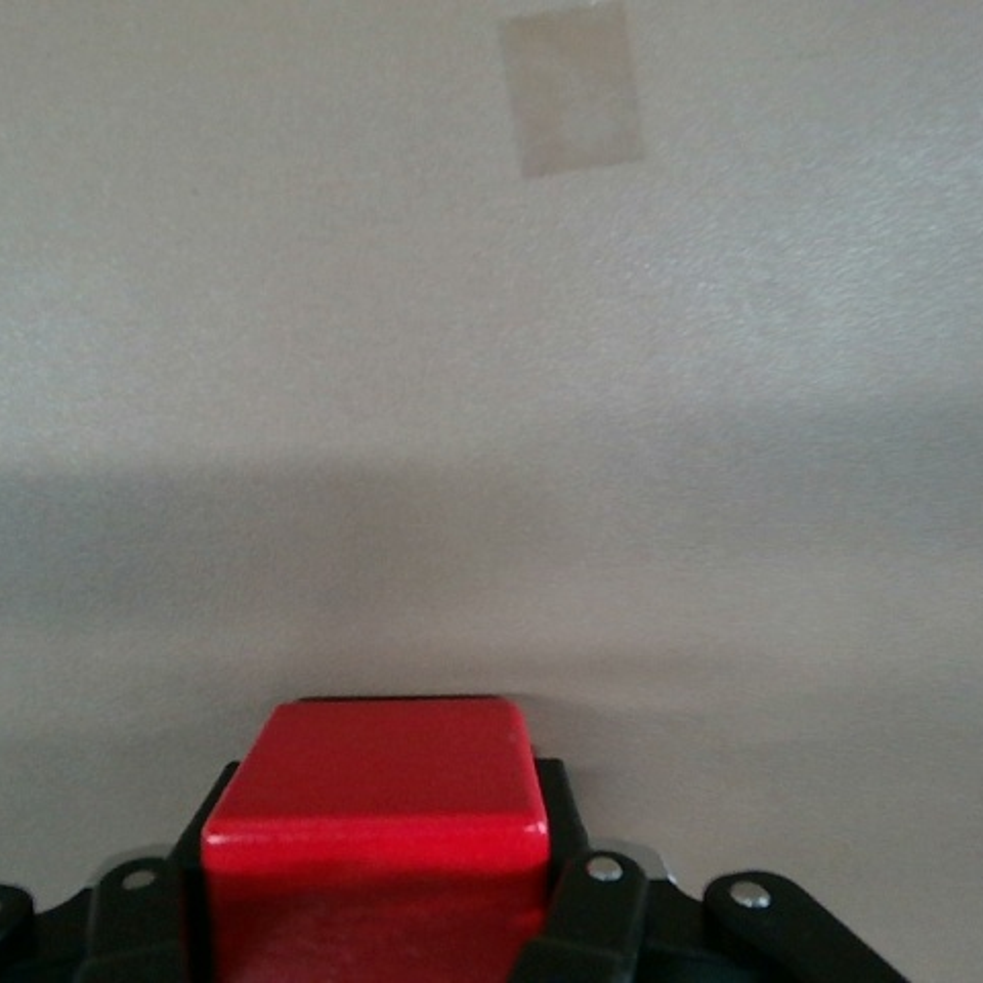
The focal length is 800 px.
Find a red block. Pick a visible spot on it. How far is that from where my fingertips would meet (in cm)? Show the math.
Where the fingertips would meet: at (397, 800), depth ≈ 16.4 cm
Red block: at (379, 830), depth ≈ 11.1 cm
Forward = object depth - fingertip depth = 11.1 - 16.4 = -5.3 cm
Right of the fingertips ≈ 0.1 cm
Down from the fingertips ≈ -1.6 cm
Distance = sqrt(forward^2 + right^2 + down^2) = sqrt((-5.3)^2 + 0.1^2 + (-1.6)^2) = 5.5 cm
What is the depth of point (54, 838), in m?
0.16
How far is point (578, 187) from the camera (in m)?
0.15
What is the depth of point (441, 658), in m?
0.16
